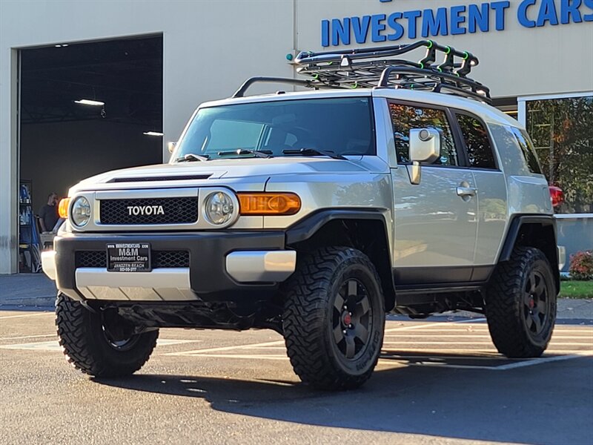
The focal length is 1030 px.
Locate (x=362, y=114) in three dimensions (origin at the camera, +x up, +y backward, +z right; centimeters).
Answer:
(78, -749, 48)

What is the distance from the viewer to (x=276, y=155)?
7344 mm

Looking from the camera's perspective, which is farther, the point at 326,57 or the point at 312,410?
the point at 326,57

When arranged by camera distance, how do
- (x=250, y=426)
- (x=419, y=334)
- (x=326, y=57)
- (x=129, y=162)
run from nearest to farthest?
(x=250, y=426), (x=326, y=57), (x=419, y=334), (x=129, y=162)

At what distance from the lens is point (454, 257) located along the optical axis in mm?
7805

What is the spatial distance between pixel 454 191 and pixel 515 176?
4.15ft

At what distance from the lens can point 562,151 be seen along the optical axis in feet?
58.6

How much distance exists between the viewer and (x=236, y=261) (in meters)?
6.22

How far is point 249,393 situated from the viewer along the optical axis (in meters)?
6.71

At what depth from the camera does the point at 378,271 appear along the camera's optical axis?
7242 mm

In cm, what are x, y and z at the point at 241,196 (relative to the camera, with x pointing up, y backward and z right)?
(16, -634, -34)

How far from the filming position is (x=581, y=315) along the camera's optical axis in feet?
41.7

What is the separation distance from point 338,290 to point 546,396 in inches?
57.4

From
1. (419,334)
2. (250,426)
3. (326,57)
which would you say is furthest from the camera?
(419,334)

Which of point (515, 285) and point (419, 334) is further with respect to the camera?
point (419, 334)

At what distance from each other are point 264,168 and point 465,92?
317 centimetres

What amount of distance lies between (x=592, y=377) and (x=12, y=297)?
12.9 m

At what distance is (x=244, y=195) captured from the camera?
6.34 metres

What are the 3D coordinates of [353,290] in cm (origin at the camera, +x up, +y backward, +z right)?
(-44, -673, 37)

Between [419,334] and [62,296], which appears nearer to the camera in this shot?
[62,296]

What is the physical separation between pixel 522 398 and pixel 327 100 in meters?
2.65

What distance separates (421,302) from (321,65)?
7.13ft

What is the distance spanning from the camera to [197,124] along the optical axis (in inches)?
321
